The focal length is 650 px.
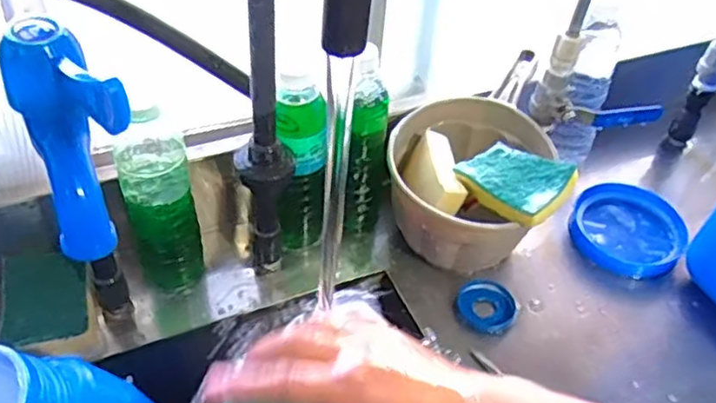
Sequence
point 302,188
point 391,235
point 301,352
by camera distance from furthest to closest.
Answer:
point 391,235, point 302,188, point 301,352

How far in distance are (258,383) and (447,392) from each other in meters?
0.105

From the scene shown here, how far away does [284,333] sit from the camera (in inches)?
15.35

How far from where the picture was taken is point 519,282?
0.674 meters

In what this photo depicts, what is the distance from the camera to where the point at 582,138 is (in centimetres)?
79.6

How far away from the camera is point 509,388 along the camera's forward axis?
372mm

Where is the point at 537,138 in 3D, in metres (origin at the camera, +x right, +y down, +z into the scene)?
(0.187, -0.066, 0.681)

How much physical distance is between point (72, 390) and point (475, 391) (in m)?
0.276

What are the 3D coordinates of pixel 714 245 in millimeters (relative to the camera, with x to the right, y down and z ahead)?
(337, 41, 618)

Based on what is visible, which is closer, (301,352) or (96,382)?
(301,352)

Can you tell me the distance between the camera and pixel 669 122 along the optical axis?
2.716ft

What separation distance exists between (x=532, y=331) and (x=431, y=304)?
0.100 meters

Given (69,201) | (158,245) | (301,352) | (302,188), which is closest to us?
(69,201)

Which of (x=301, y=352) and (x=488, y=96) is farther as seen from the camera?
(x=488, y=96)

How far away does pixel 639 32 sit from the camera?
80.5 cm

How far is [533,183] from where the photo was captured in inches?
23.83

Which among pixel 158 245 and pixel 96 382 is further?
pixel 158 245

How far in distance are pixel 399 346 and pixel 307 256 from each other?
0.337 m

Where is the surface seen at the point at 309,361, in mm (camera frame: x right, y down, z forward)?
(-28, 92, 374)

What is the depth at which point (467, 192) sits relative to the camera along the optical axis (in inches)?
24.56

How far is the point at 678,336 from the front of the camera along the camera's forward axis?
2.098ft

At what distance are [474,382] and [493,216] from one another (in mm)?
278

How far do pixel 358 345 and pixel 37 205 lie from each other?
36.0cm
